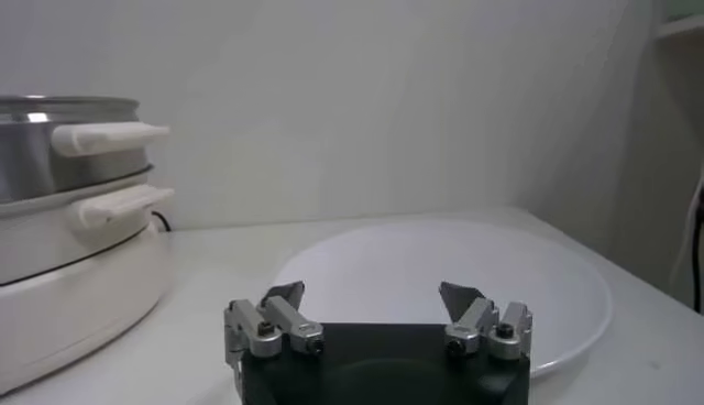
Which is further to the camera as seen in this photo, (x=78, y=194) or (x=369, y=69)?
(x=369, y=69)

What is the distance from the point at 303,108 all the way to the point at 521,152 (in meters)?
0.394

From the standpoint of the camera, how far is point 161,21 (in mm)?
583

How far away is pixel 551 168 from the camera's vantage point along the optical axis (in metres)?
0.649

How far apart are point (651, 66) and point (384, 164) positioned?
0.477 m

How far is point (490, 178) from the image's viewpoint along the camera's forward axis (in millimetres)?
653

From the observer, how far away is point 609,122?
2.056 ft

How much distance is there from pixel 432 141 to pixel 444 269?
27.5 centimetres

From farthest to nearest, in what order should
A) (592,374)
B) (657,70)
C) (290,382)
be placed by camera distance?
(657,70) > (592,374) > (290,382)

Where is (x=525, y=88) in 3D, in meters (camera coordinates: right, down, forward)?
(0.288, -0.196, 0.610)

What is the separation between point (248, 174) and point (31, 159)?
382 millimetres

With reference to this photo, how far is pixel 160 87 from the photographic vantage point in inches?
23.98

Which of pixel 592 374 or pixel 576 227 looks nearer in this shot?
pixel 592 374

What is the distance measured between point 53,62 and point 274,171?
16.19 inches

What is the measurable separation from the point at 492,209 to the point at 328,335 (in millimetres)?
568

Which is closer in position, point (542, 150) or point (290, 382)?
point (290, 382)

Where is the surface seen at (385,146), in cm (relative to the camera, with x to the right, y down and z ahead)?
(5.2, -10.0, 63.4)

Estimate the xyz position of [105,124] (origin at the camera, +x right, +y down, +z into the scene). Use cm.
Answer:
(-21.4, -6.7, 30.5)

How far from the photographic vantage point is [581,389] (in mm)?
244

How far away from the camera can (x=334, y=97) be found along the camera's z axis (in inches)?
23.99

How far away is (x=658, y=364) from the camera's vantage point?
0.260m

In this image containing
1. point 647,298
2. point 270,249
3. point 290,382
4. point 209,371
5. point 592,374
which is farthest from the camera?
point 270,249

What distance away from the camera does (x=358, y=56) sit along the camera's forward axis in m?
0.591
